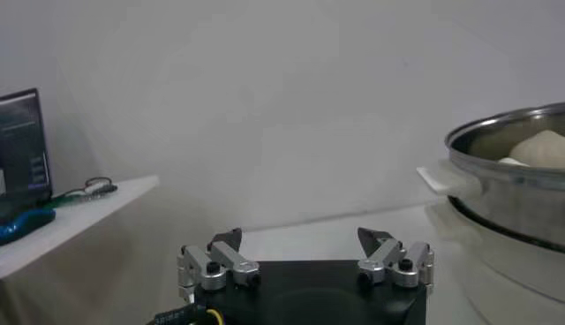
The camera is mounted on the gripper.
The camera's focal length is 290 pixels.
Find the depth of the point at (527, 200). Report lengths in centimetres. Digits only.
24.8
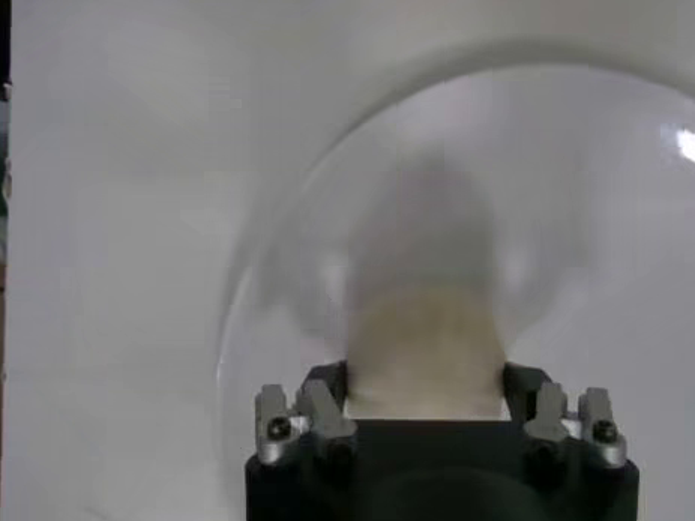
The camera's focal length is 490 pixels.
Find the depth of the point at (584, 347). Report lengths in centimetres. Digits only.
24.2
